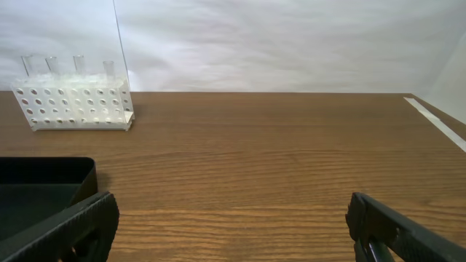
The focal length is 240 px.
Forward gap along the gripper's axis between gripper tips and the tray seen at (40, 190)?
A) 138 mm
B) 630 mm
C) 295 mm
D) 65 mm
A) 138 mm
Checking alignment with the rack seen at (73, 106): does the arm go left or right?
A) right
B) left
B) left
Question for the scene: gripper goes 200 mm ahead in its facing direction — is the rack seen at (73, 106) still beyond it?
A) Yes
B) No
A) Yes
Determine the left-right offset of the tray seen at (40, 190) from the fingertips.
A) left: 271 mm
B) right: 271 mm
A) left: 271 mm
